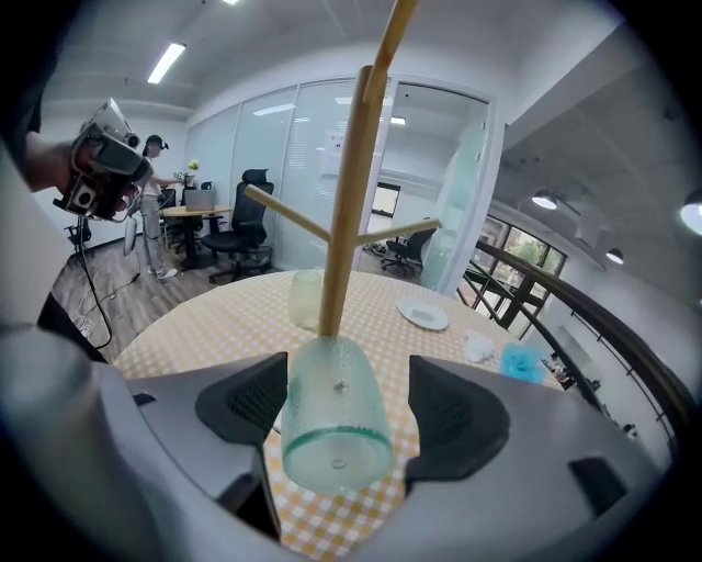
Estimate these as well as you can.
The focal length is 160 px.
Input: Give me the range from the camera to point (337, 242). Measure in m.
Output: 0.117 metres
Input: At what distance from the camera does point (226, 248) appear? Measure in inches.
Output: 50.3 inches
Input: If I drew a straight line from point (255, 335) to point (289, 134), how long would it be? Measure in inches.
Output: 88.1 inches
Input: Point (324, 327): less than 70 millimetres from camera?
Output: no
